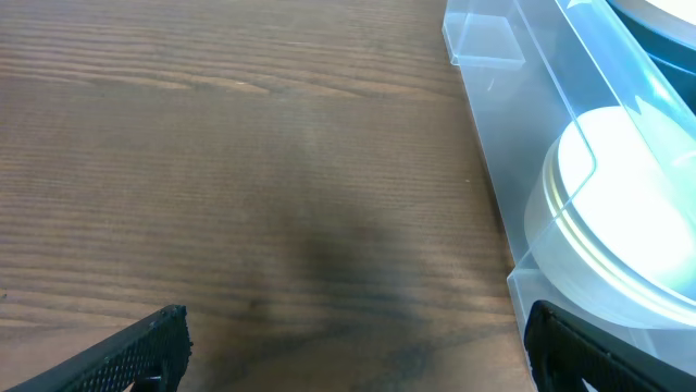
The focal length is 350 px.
how far away is pixel (420, 36) from the camera in this shot
Measure in centimetres. Leave out the unit.
=> 35.2
what depth is pixel (300, 351) at
Measure in centimetres. Leave out the unit.
=> 18.3
Kindly provide the distance between pixel (94, 126) and pixel (381, 37). Measure in centimetres. Leave out the unit.
=> 25.6
Tell me the distance from the viewpoint to pixel (374, 49). Measure in centimetres. Leave out the unit.
=> 33.3
